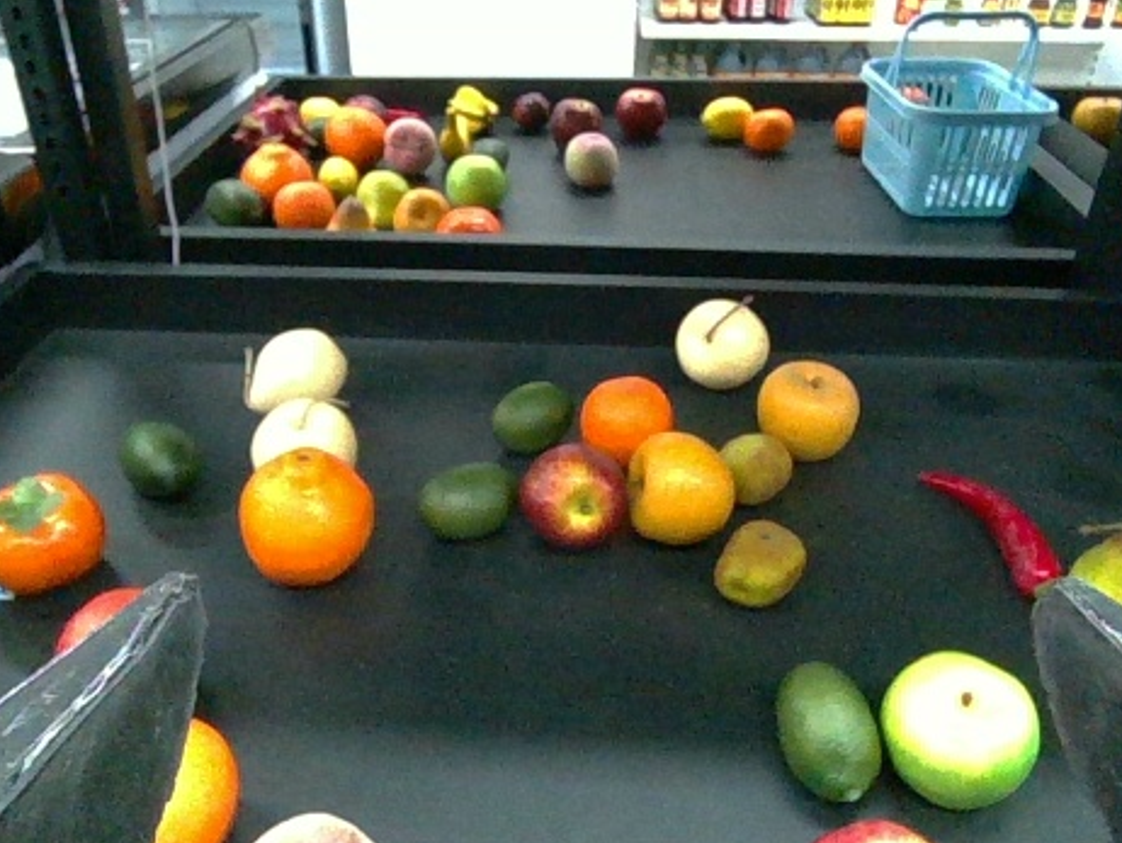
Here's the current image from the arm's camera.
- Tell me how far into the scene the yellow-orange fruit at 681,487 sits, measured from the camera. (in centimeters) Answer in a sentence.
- The range from the camera to the yellow-orange fruit at 681,487 is 71.4 centimeters.
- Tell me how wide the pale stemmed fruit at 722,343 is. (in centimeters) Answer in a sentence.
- To fit around the pale stemmed fruit at 722,343, the fingers should spread 9.0 centimeters.
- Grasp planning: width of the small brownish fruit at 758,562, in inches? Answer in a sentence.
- The span of the small brownish fruit at 758,562 from edge to edge is 2.3 inches.
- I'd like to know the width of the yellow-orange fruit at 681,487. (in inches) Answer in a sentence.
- The true width of the yellow-orange fruit at 681,487 is 3.1 inches.
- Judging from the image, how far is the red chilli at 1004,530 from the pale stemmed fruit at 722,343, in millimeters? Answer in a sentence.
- In the real scene, the red chilli at 1004,530 and the pale stemmed fruit at 722,343 are separated by 299 millimeters, point to point.
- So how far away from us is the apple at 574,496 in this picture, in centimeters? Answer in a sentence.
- Looking through the camera, the apple at 574,496 is about 72.4 centimeters away.
